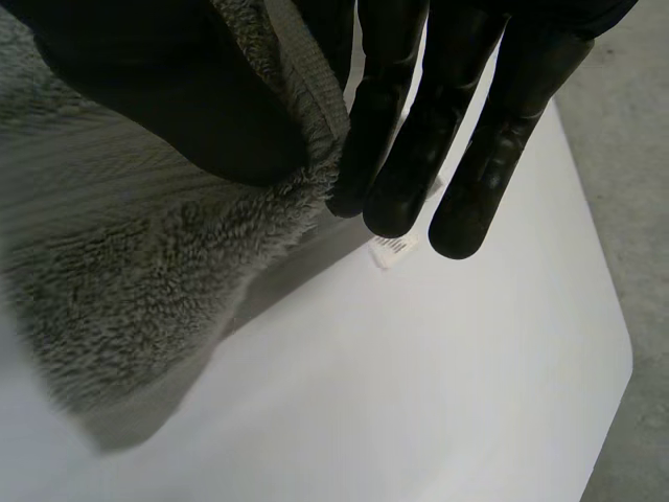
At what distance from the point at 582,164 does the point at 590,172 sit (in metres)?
0.015

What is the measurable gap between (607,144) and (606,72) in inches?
3.77

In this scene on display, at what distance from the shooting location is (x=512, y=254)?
1.416 ft

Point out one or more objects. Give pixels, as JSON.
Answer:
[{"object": "small white label", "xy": [396, 248]}]

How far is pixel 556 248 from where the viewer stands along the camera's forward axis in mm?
507

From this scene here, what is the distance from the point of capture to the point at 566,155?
23.05 inches

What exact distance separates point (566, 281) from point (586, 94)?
0.273 m

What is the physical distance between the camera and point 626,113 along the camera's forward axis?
21.52 inches

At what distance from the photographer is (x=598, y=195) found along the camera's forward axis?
0.595 metres

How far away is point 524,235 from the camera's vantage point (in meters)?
0.456

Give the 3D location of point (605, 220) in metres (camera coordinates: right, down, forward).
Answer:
(0.402, -0.040, 0.597)

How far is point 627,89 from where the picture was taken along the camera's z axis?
0.539m

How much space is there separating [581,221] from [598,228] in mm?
51

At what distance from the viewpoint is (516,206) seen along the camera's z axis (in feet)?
1.504

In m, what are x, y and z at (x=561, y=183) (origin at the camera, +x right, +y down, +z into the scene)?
(0.313, -0.087, 0.554)
